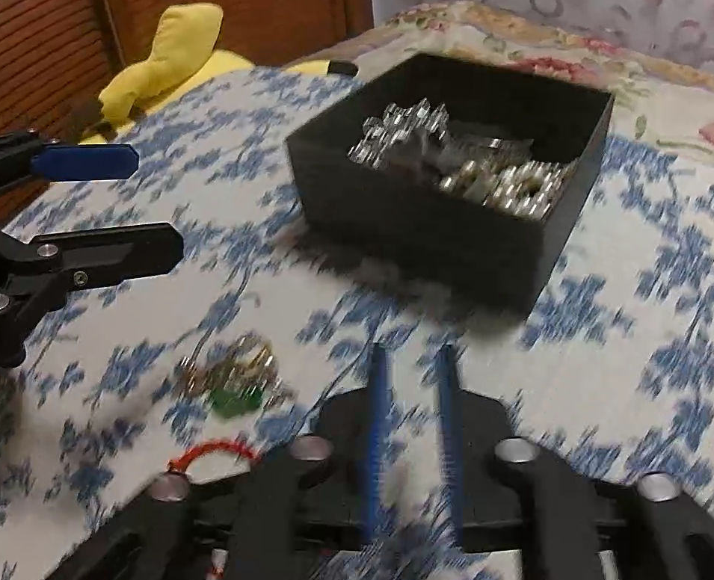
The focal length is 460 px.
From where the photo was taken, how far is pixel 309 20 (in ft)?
3.731

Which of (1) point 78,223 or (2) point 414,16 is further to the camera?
(2) point 414,16

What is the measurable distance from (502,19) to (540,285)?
130.9 centimetres

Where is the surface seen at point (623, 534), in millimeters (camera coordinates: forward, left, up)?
(61, -43, -43)

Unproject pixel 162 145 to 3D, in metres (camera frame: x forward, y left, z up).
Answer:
(0.353, 0.168, 0.118)

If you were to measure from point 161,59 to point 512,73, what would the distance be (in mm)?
556

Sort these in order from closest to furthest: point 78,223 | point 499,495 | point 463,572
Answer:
point 499,495, point 463,572, point 78,223

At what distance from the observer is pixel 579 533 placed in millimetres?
57

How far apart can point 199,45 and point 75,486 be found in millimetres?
654

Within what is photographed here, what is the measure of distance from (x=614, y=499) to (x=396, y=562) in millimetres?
93

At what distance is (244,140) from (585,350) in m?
0.278

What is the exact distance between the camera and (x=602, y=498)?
6.6 cm

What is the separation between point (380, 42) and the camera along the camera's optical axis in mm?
1101

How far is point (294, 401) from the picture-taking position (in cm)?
18.3

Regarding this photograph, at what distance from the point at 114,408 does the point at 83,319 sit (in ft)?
0.231

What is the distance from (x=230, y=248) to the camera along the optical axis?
0.824 feet

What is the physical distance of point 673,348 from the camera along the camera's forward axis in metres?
0.164

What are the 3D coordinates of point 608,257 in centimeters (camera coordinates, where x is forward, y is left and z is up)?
(20.5, -12.4, 1.4)

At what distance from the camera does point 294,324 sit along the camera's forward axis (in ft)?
0.687

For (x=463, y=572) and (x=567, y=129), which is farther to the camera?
(x=567, y=129)

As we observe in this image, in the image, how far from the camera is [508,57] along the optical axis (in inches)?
41.08

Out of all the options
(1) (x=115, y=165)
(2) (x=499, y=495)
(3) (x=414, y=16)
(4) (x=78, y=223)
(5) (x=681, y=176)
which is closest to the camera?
(2) (x=499, y=495)
